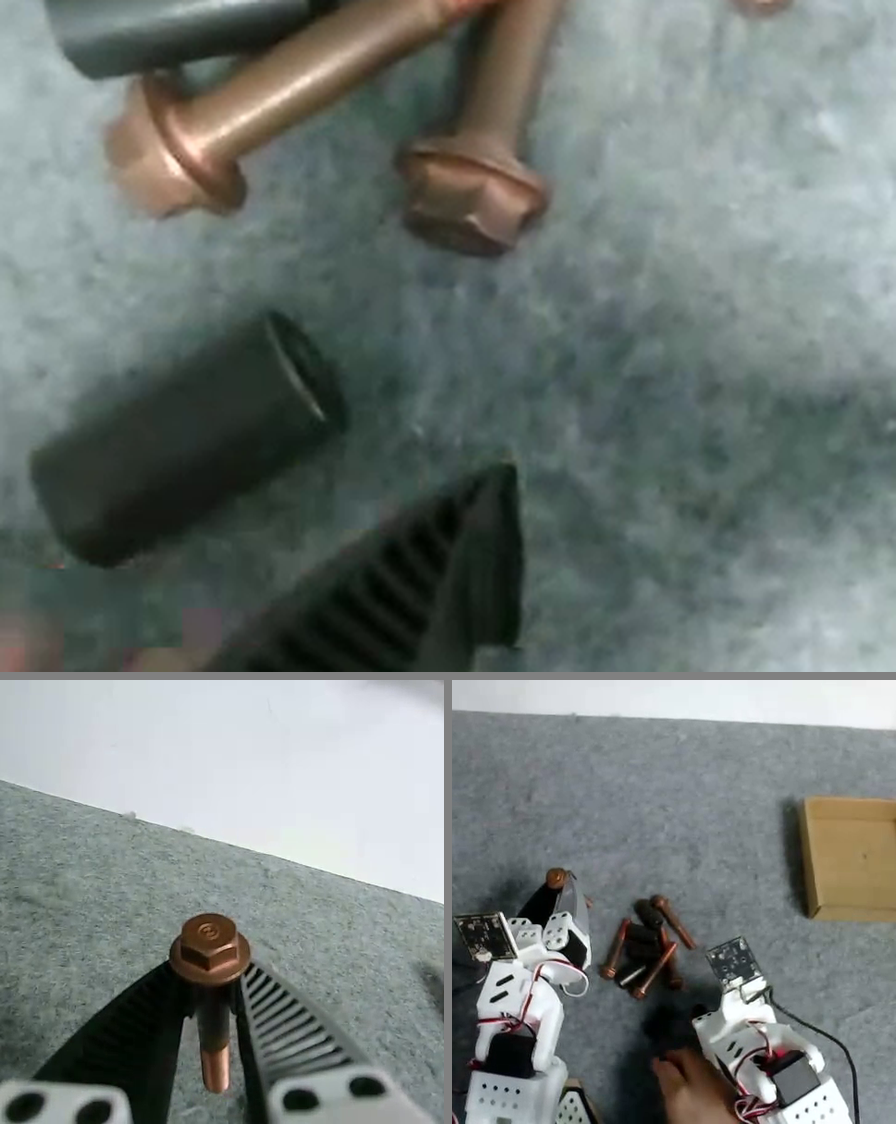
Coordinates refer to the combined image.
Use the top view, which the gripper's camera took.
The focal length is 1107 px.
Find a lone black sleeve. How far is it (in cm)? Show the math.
Position in the image: (183, 434)
Opposite edges: (151, 380), (228, 503)
Size in pixels = √((228 - 151)² + (503 - 380)²) = 145 px
True size ≈ 1.8 cm
Distance from the camera = focal length · true size / size in pixels = 1107 · 1.8 / 145 = 13.7 cm
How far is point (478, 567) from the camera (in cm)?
11.3
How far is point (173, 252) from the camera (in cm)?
14.9
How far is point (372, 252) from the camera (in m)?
0.147
